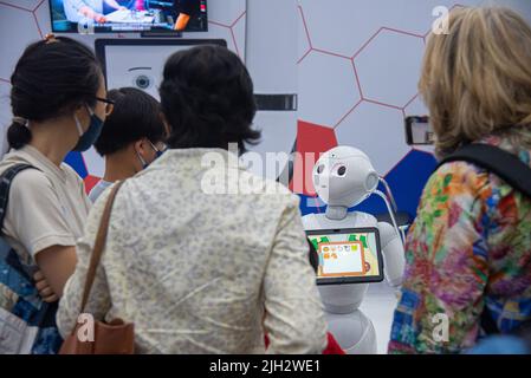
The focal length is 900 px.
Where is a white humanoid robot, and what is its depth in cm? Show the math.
Position in the image: (343, 194)
Edges: (348, 147), (360, 352)
Span in the image = sqrt((360 - 348)^2 + (352 - 147)^2) = 205 px
Actual span ≈ 83.4 cm
Distance from the camera = focal length * actual span / span in the image = 900 * 83.4 / 205 = 366.1 cm
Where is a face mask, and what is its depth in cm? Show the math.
Position in the image: (89, 131)
Edges: (81, 151), (94, 112)
Span in the image = sqrt((94 - 81)^2 + (151 - 112)^2) = 41 px
Actual span ≈ 11.6 cm
Distance from the camera = focal length * actual span / span in the image = 900 * 11.6 / 41 = 254.6 cm
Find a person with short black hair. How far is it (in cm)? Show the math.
Position in the image: (204, 234)
Edges: (194, 47), (208, 352)
Span in the image = sqrt((208 - 194)^2 + (352 - 47)^2) = 305 px
Actual span ≈ 71.1 cm
Distance from the camera = focal length * actual span / span in the image = 900 * 71.1 / 305 = 209.8 cm
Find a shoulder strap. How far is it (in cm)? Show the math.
Position in the image: (99, 243)
Edges: (81, 312), (118, 182)
Span in the image = sqrt((118 - 81)^2 + (312 - 182)^2) = 135 px
Actual span ≈ 31.8 cm
Distance from the camera = focal length * actual span / span in the image = 900 * 31.8 / 135 = 212.0 cm
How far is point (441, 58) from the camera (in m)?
2.156
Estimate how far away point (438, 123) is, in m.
2.173
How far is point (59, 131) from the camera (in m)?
2.440
